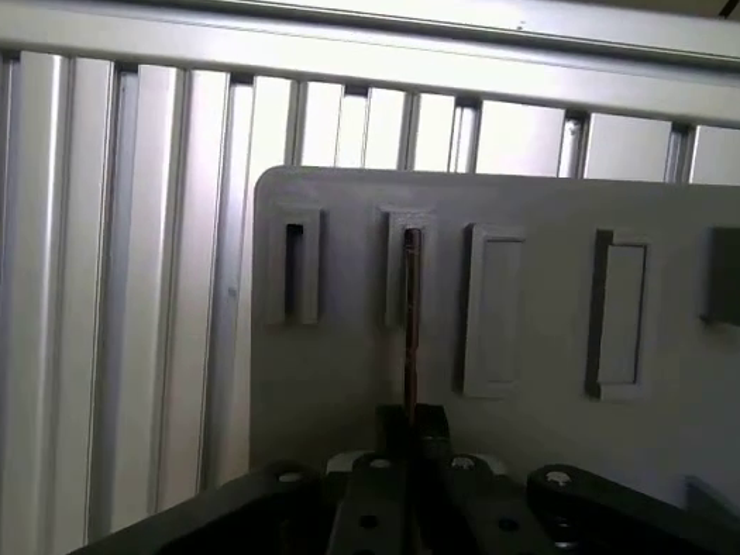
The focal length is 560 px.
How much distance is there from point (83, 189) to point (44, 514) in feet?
0.395

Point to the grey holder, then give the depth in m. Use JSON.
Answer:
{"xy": [336, 395], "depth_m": 0.194}

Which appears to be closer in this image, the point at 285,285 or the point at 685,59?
the point at 285,285

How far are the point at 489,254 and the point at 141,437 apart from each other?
140mm

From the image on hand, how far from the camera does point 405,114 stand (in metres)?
0.195

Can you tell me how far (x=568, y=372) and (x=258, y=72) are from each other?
0.151 m

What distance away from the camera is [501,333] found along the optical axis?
18.8cm

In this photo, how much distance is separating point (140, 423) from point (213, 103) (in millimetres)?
117

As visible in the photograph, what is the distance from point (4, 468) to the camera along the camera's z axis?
0.200 meters

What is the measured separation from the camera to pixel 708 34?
0.644 feet

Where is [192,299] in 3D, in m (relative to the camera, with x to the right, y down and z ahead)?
(-0.063, 0.008, 0.198)

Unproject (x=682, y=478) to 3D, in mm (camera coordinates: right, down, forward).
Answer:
(115, 74, 204)

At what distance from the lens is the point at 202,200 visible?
0.638 ft

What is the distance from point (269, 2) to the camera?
7.38 inches

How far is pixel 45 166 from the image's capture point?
19.1 cm

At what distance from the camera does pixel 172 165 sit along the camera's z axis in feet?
0.632
